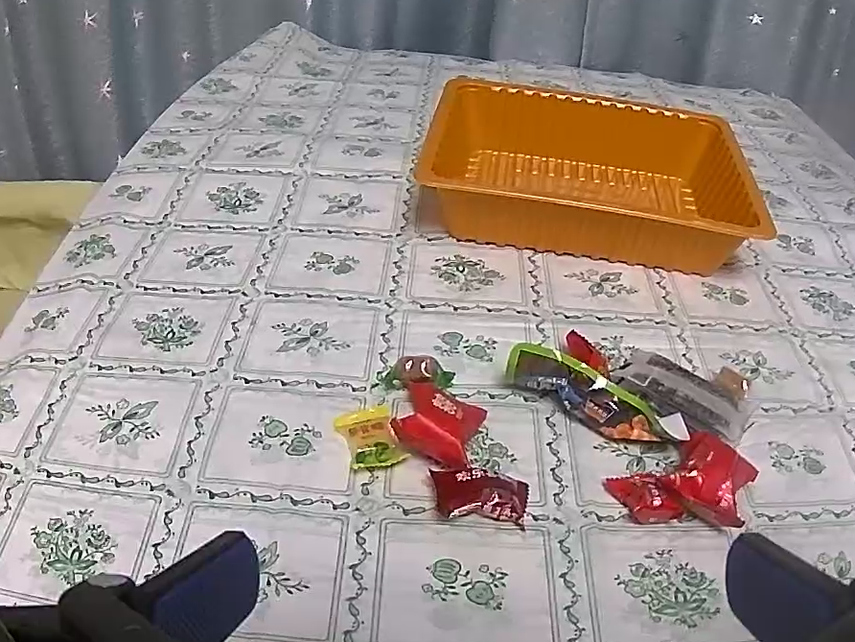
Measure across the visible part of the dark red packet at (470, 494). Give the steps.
Real span ≈ 4.7 cm
Edges: (435, 489), (526, 502)
Span in pixels = sqrt((526 - 435)^2 + (502 - 489)^2) = 92 px
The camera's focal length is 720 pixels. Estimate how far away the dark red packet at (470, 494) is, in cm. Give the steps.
Depth = focal length * real span / span in pixels = 720 * 4.7 / 92 = 36.8 cm
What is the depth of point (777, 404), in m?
0.451
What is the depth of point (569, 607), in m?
0.326
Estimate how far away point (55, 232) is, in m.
0.956
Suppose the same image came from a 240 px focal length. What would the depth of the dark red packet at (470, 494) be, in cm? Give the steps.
Depth = focal length * real span / span in pixels = 240 * 4.7 / 92 = 12.3 cm
